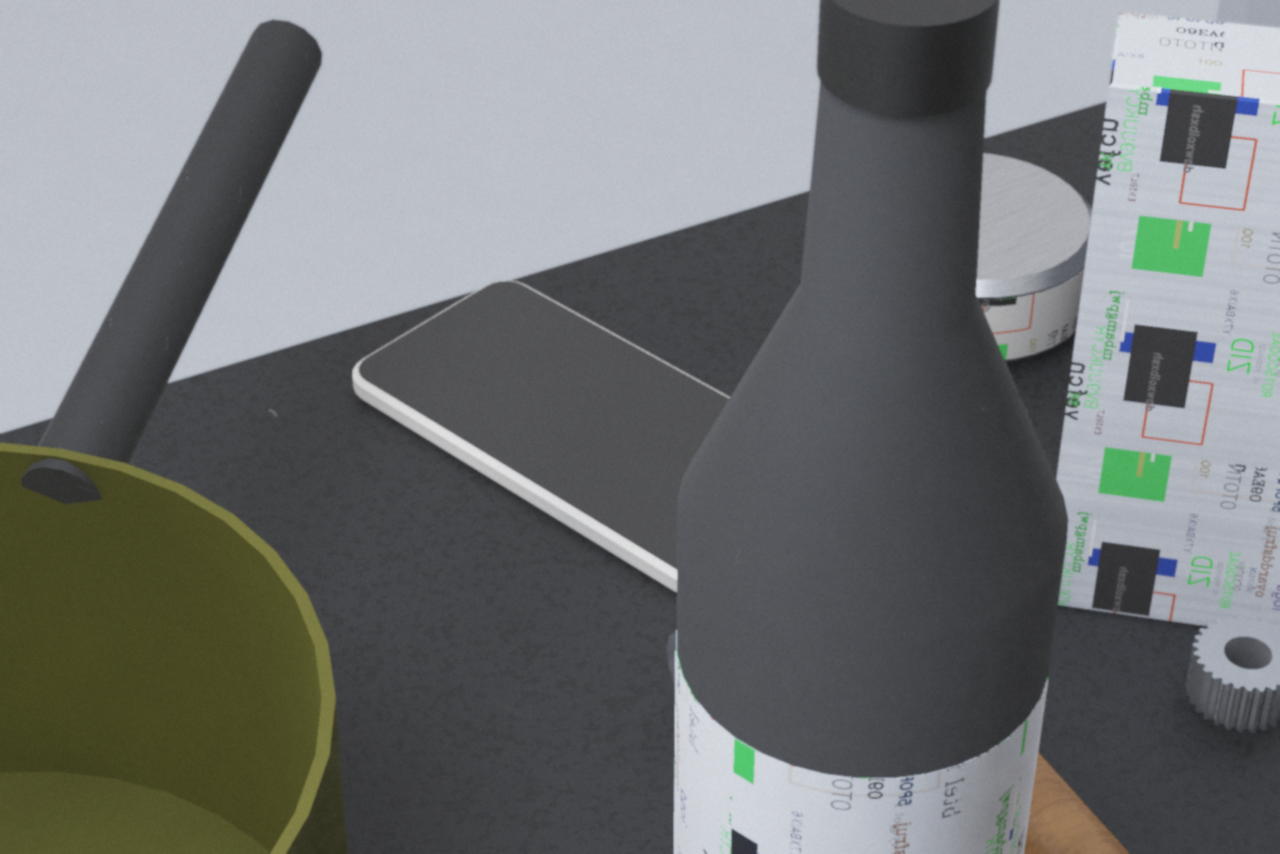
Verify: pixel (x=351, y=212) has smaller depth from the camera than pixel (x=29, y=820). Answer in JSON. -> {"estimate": false}
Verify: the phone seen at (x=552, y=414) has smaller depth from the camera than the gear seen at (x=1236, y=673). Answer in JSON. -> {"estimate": false}
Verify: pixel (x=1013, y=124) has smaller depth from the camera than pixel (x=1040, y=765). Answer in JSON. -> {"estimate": false}
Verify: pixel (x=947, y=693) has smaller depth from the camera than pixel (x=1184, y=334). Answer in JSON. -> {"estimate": true}
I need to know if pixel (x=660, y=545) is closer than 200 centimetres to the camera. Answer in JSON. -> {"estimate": true}
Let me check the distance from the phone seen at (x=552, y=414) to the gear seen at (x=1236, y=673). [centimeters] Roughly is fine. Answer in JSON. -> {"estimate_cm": 23}
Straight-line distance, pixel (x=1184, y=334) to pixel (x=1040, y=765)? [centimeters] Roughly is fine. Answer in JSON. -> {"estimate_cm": 12}
